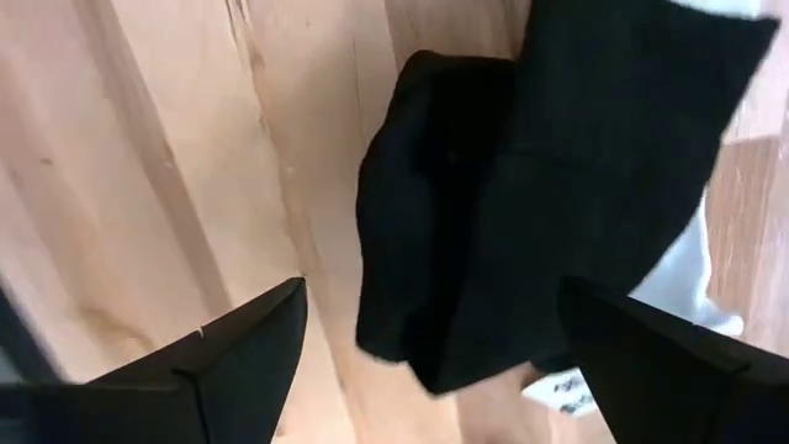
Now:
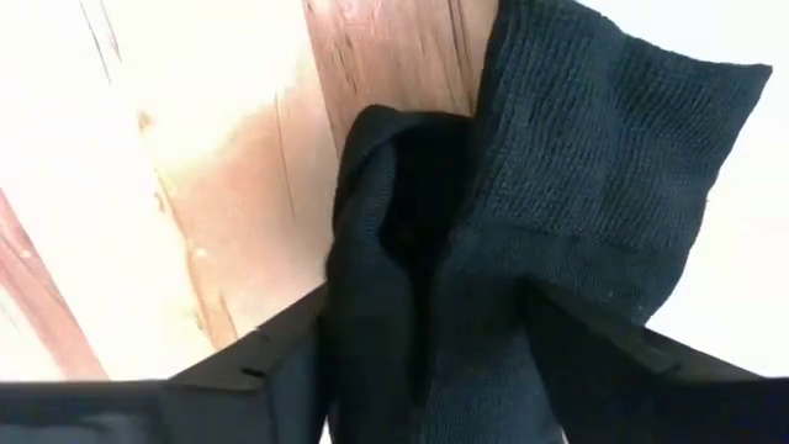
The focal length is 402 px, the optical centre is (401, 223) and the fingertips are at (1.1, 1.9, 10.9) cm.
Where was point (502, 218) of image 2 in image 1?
[541, 149]
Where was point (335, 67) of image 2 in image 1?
[402, 17]
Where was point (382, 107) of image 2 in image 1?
[430, 52]
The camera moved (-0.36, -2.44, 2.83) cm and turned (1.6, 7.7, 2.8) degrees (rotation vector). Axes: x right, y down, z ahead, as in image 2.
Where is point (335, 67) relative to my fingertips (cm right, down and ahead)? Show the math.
In image 1: (402, 17)
Lens distortion: small
With the camera's turn undone = (402, 17) rotated by (-1.6, -7.7, -2.8) degrees = (338, 30)
Disparity in y = 30 - 67 = -37 px
Pixels from centre = 30 - 223 = -193 px
Depth = (focal length * move down - pixels from centre * move ahead) / disparity = (402 * (-2.44) - (-193) * 2.83) / (-37) = (-980.88 - (-546.19)) / (-37) = -434.69 / (-37) = 11.7 cm
Right of the camera = (x - centre x) * depth / focal length = (335 - 401) * 11.7 / 402 = -1.9 cm
Down from the camera = (y - centre y) * depth / focal length = (67 - 223) * 11.7 / 402 = -4.5 cm
From the fingertips = (right, down, depth) - fingertips = (-1.9, -4.5, 11.7) - (1.1, 1.9, 10.9) = (-3.0, -6.4, 0.8) cm
Would closing now pinch that exact spot? no
